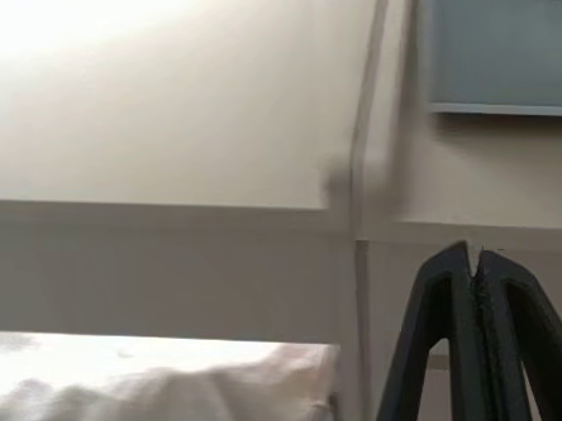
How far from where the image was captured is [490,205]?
40.8cm

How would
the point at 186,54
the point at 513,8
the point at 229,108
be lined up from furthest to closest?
1. the point at 186,54
2. the point at 229,108
3. the point at 513,8

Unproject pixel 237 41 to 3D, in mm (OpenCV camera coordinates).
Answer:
(-26, -109, 566)

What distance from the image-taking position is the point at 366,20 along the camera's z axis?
0.526 metres

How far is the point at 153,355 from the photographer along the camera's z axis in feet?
2.383

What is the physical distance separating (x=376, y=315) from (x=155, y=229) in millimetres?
128

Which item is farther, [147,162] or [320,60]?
[320,60]

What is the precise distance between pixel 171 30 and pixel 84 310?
20.5 centimetres

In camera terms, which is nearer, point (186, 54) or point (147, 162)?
point (147, 162)

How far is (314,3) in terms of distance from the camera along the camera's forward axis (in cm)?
60.9

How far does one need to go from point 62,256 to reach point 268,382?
29.8 centimetres

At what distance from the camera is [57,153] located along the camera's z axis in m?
0.469

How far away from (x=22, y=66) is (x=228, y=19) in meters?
0.136

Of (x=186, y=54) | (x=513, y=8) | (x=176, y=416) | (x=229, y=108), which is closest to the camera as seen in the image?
(x=513, y=8)

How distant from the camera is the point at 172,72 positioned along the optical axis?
21.04 inches

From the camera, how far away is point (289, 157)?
449mm

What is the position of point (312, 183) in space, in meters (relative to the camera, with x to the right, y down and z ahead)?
(0.017, -0.013, 0.428)

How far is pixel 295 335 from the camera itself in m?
0.476

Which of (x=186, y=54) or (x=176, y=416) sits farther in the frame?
(x=176, y=416)

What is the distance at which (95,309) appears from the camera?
48.0 cm

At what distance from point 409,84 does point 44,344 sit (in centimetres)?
45.3

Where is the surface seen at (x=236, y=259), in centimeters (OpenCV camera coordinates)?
(-2.2, 2.6, 44.0)

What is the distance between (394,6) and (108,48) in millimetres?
185
